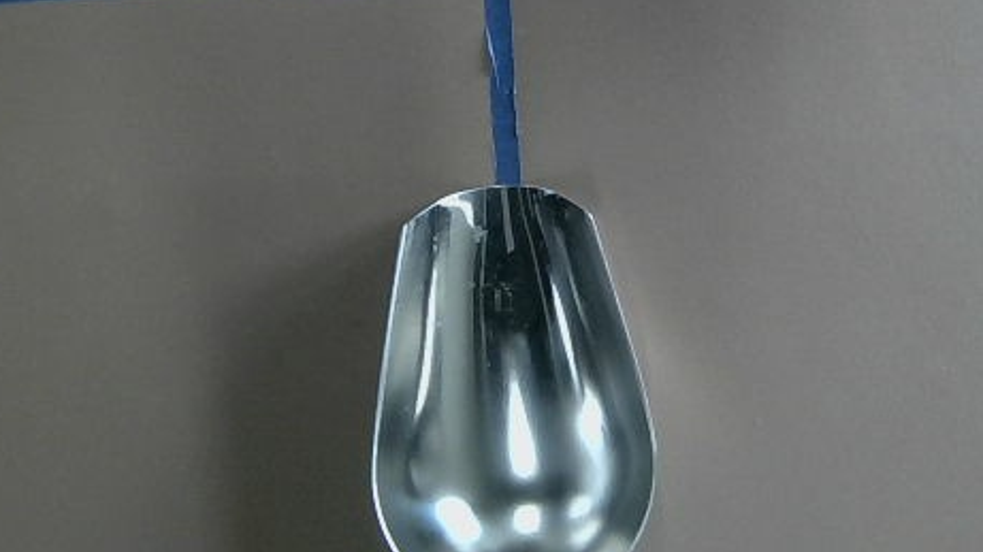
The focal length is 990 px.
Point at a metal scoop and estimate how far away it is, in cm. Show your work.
Pixel: (512, 433)
Opposite edges: (376, 437), (651, 437)
Size in the image = 651 - 376 = 275 px
Actual size ~ 9.5 cm
Distance = focal length * actual size / size in the image = 990 * 9.5 / 275 = 34.2 cm
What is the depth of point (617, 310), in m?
0.35
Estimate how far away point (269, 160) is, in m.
0.38
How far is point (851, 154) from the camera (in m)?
0.37
